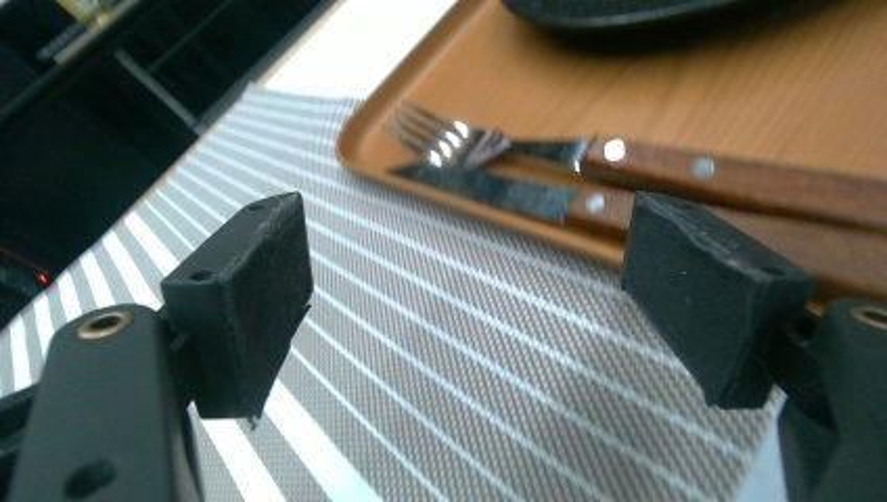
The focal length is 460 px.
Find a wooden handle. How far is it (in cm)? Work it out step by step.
Location: (758, 187)
Edge pixels: (732, 206), (740, 160)
Span in the image = √((740 − 732)² + (206 − 160)²) = 47 px
Real span ≈ 1.3 cm
Depth = focal length × real span ÷ span in the image = 460 × 1.3 ÷ 47 = 12.7 cm
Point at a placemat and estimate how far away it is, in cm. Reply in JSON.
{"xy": [484, 381], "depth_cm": 13.9}
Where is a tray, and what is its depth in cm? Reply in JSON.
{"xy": [764, 93], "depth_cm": 14.7}
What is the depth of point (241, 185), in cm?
30.9
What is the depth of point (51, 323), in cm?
32.4
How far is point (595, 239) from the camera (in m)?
0.142
